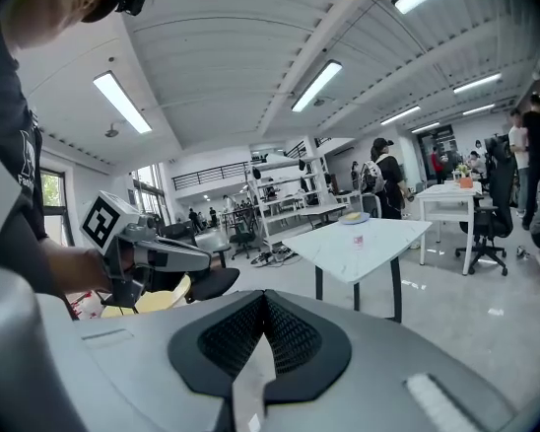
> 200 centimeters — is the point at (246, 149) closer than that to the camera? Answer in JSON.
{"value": false}
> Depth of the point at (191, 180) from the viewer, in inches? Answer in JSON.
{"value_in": 180.5}
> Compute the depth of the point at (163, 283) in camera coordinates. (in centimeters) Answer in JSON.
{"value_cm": 20.0}
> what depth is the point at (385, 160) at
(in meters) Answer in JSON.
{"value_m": 1.519}
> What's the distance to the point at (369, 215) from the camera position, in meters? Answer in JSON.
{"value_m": 1.044}
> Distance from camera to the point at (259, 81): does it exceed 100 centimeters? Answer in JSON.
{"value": true}
